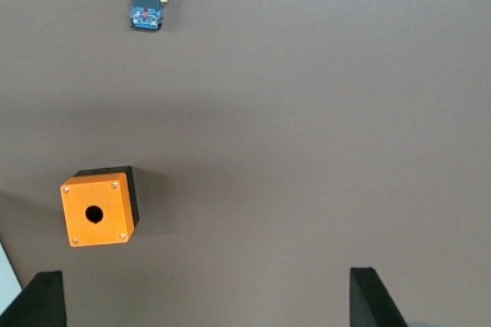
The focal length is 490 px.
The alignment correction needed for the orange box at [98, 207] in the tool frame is 155mm to the left and 115mm down.
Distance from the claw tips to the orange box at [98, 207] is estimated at 449mm.
